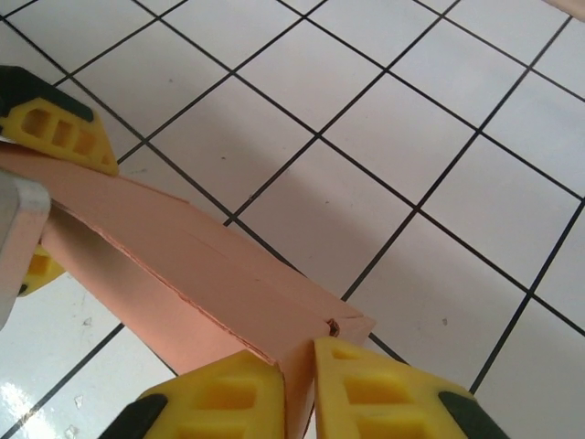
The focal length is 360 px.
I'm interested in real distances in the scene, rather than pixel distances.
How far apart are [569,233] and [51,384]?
1.250ft

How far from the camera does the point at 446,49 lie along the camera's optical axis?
0.35m

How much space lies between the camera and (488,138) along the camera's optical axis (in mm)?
310

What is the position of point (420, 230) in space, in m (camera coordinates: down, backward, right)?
(0.006, -0.273, 0.098)

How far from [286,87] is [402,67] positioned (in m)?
0.11

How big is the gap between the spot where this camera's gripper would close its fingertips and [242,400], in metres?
0.02

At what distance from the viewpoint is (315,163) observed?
0.29 metres

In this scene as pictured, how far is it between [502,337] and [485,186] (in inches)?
4.65

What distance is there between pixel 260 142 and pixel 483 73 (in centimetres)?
22.5

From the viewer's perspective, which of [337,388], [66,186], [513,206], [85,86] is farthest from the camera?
[85,86]

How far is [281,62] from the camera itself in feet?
1.08

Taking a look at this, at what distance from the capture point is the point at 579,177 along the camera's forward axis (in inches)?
11.78

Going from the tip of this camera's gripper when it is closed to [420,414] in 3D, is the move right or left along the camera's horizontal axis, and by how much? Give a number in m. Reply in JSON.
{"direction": "right", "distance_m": 0.019}

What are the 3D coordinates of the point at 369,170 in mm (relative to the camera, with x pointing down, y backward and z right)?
(-43, -291, 63)

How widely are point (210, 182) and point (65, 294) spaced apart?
126mm

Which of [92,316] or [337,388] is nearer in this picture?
[337,388]

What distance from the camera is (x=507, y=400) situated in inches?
9.10

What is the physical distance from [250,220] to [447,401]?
0.22 meters

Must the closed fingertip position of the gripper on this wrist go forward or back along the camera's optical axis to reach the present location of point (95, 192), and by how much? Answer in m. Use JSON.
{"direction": "forward", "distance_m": 0.038}

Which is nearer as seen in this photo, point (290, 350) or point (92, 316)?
point (290, 350)

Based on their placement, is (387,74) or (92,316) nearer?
(92,316)

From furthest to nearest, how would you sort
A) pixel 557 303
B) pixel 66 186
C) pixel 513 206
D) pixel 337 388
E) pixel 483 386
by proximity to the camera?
pixel 513 206, pixel 557 303, pixel 483 386, pixel 66 186, pixel 337 388

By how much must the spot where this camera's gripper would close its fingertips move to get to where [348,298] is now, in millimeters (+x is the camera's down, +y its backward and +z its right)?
(18, -158, 37)

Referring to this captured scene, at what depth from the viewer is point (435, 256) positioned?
0.27m

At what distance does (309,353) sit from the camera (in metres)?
0.09

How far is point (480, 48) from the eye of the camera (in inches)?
13.80

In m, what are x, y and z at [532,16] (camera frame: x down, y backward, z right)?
(-0.215, -0.372, 0.249)
